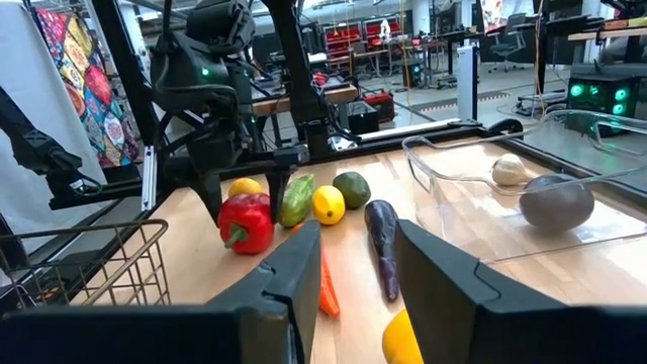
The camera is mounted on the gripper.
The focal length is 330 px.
- If a zoomed-in crop is centered on the red pepper seen at (246, 223) and I want it on the yellow bell pepper seen at (400, 350) instead, which way do I slide the crop, right or left?
[A] left
[B] right
- [B]
- Which direction, right or left, is a sideways-moving arm going if it passes over the yellow bell pepper seen at (400, 350) before the red pepper seen at (246, 223)?
[A] right
[B] left
- [B]
- Dragging both straight at the camera, does the yellow bell pepper seen at (400, 350) reach it after the red pepper seen at (246, 223)?
[A] no
[B] yes
- [A]
- With two side-by-side cameras at this spot, which would have the smaller pixel offset between views: the yellow bell pepper seen at (400, 350) or the red pepper seen at (246, 223)?
[A] the yellow bell pepper
[B] the red pepper
- [B]
